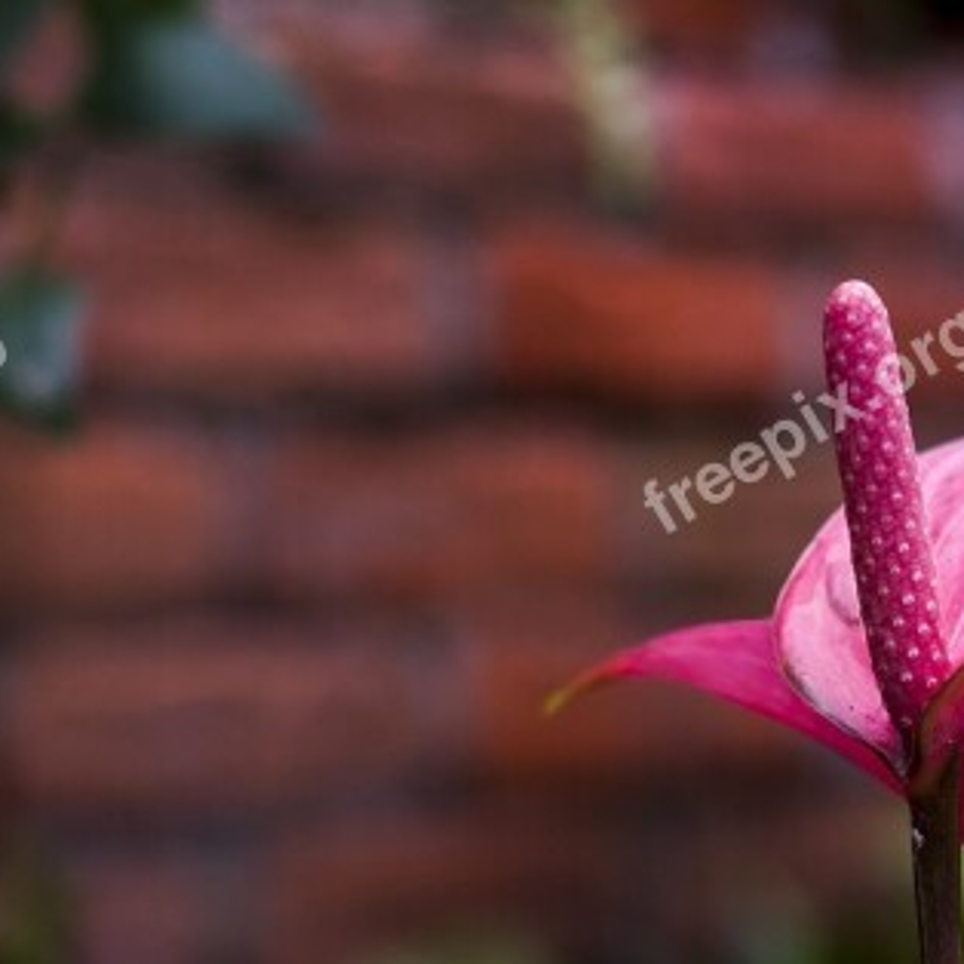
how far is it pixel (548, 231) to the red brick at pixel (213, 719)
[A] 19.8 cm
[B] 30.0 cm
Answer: B
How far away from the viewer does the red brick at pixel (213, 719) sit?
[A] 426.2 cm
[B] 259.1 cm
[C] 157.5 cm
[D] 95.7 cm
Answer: C
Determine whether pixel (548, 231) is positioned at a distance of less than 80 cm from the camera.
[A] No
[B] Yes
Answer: A
